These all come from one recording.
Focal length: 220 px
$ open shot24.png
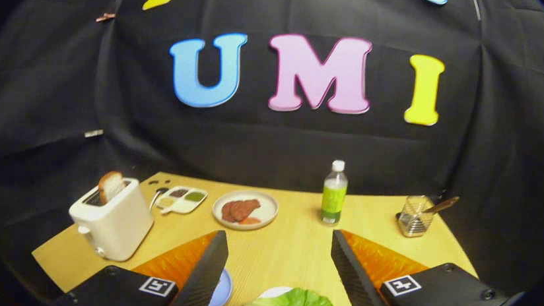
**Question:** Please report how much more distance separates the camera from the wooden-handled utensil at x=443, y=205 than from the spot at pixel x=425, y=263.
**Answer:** That's about 7.7 cm.

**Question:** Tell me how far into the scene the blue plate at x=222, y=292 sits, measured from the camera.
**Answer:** I'd estimate 33.9 cm.

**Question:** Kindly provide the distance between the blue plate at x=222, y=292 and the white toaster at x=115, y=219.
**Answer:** Best guess: 28.8 cm.

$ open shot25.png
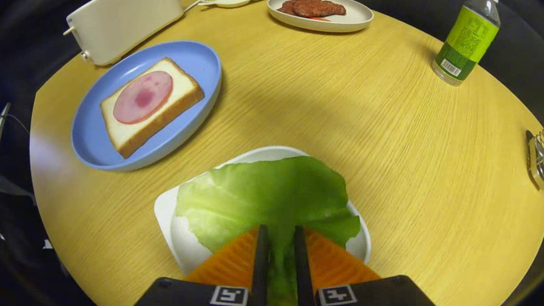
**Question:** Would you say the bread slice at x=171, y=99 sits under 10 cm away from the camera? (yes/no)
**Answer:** no

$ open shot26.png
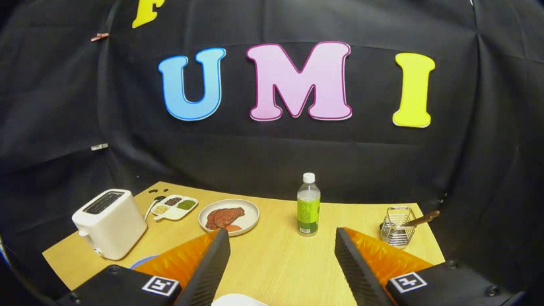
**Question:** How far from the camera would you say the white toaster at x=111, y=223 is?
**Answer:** About 42.8 cm.

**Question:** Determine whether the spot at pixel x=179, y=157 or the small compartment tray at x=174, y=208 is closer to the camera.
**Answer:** The small compartment tray at x=174, y=208 is in front.

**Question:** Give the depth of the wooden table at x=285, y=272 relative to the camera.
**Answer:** Roughly 43.5 cm from the viewpoint.

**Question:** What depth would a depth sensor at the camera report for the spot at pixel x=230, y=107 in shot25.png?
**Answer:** The depth is 22.2 cm.

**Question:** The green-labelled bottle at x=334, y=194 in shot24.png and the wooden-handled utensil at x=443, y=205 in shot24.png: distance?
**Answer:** Roughly 31.5 cm.

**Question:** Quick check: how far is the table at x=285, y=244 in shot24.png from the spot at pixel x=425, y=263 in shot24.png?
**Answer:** Just about 36.2 cm.

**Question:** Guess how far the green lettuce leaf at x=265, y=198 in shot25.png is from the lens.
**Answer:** 15.4 cm or so.

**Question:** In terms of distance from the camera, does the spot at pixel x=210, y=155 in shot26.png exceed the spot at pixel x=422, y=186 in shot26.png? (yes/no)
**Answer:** yes

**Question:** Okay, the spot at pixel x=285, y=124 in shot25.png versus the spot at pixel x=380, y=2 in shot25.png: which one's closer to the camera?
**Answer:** The spot at pixel x=285, y=124 in shot25.png is in front.

